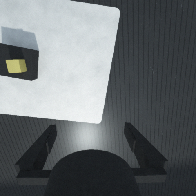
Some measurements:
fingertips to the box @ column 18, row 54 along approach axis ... 19 centimeters
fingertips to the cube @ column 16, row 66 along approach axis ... 16 centimeters
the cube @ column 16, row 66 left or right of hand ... Left
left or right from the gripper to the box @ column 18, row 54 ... Left
